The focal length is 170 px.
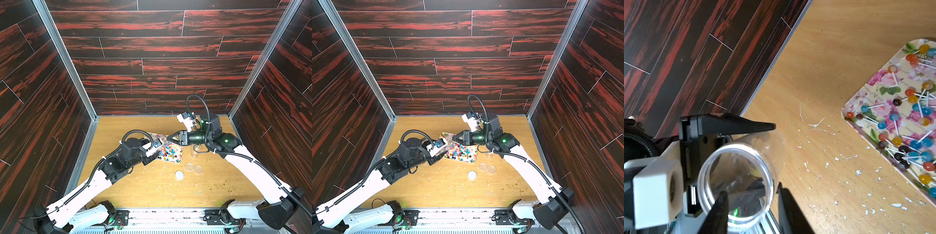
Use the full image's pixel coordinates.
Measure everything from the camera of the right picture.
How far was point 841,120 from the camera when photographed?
0.456 meters

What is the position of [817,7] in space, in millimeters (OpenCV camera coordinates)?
(137, -389, 646)

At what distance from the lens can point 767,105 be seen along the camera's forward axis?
0.645 m

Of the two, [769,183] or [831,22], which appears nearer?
[769,183]

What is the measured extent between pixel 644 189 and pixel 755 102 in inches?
24.55

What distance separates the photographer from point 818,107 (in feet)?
1.662

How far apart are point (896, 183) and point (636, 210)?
40.1 centimetres

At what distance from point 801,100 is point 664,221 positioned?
0.490 metres

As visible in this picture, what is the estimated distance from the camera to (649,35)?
1.521ft

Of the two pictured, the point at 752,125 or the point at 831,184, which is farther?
the point at 831,184

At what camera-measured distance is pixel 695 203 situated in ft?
0.549

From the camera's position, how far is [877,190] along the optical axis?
0.372 m

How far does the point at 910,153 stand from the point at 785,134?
290mm

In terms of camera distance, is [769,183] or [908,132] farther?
[908,132]

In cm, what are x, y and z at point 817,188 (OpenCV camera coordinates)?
(8.6, 15.8, 44.0)

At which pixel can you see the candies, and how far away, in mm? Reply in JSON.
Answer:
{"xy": [926, 141], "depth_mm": 348}

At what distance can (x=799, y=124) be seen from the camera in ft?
1.734

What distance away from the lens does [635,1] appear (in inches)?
16.09
